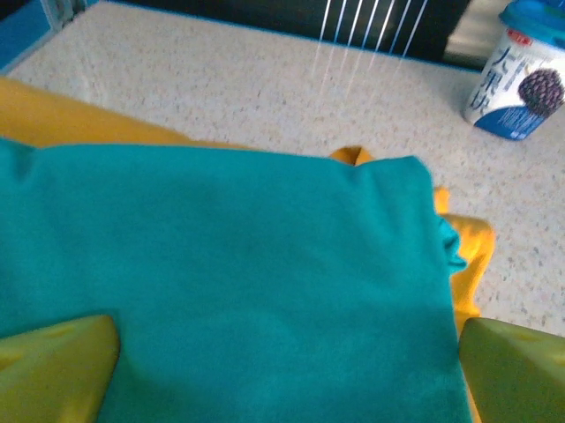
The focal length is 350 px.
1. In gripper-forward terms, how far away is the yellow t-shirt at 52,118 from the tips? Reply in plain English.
It's 2.2 inches.
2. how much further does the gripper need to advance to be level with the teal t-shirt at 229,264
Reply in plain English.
About 0.5 inches along the axis.
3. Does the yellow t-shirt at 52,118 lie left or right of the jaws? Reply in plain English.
I'd say left.
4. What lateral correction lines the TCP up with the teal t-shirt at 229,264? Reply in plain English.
0.6 inches left to line up with the teal t-shirt at 229,264.
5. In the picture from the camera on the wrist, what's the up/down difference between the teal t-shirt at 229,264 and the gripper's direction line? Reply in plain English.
Move 0.6 inches up.
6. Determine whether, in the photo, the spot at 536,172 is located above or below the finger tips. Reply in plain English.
The spot at 536,172 appears above the finger tips in the photo.
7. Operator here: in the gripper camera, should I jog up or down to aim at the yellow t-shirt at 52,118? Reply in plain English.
Go up.
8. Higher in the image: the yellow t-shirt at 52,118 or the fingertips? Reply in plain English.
The yellow t-shirt at 52,118 is higher in the image.
